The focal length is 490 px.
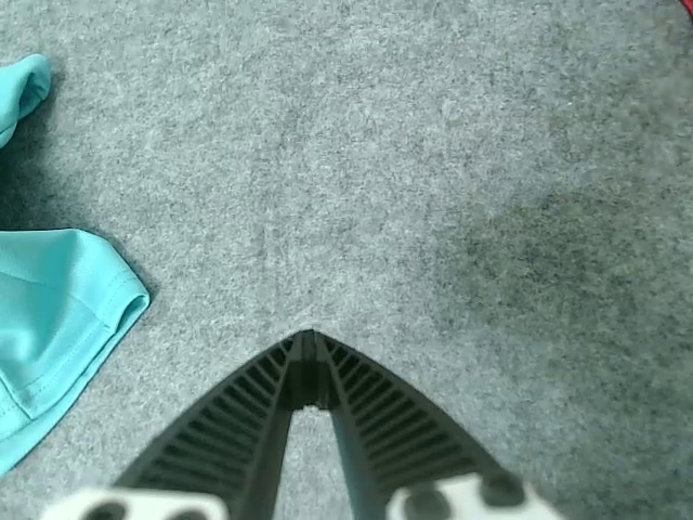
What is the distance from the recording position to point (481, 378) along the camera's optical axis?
0.698 feet

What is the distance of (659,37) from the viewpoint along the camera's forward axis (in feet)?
0.714

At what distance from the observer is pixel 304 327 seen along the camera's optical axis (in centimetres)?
23.3

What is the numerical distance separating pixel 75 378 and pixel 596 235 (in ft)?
0.857

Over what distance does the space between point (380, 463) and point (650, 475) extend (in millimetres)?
167

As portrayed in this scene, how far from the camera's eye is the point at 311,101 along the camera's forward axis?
251mm

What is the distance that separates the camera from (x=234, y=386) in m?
0.105

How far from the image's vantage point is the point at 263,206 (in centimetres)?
24.8

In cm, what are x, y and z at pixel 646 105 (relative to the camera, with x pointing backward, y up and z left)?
(-21.5, 6.8, -13.2)

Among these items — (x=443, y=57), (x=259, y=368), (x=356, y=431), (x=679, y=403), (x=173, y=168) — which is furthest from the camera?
(x=173, y=168)

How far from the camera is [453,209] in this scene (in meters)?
0.227

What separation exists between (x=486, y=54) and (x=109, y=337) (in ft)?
0.769

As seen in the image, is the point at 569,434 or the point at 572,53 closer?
the point at 569,434

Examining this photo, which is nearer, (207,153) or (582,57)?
(582,57)

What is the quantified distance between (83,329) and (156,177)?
0.089m

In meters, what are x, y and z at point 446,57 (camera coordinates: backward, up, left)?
(-0.238, 0.099, -0.050)

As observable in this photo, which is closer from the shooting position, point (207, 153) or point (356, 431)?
point (356, 431)

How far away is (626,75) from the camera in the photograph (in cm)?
21.8

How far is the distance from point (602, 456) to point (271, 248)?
0.171 meters

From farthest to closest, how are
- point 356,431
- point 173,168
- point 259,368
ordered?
point 173,168 → point 259,368 → point 356,431

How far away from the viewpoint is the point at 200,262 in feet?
0.824

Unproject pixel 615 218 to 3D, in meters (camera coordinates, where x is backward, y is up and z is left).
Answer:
(-0.211, 0.018, -0.116)

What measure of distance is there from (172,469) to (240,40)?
9.52 inches
